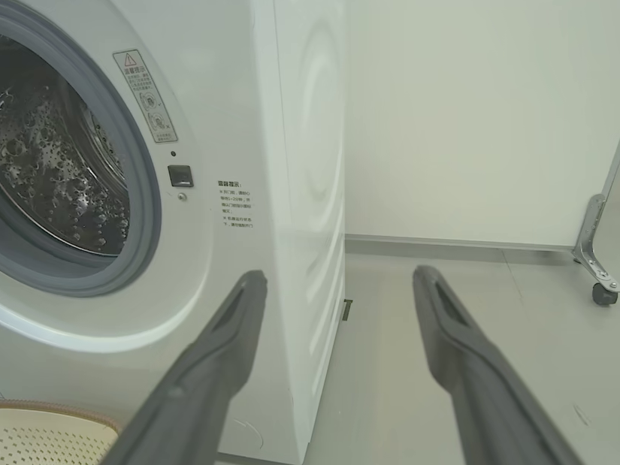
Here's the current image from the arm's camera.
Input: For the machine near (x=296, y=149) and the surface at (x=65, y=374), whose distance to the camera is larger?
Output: The surface at (x=65, y=374) is deeper.
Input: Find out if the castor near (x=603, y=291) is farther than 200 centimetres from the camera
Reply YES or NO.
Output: NO
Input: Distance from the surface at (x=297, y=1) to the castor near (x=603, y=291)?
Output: Straight line: 90.3 centimetres.
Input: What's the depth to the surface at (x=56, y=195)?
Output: It's about 55.1 centimetres away.
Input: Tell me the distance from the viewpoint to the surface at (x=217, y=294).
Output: Somewhere near 39.6 centimetres.
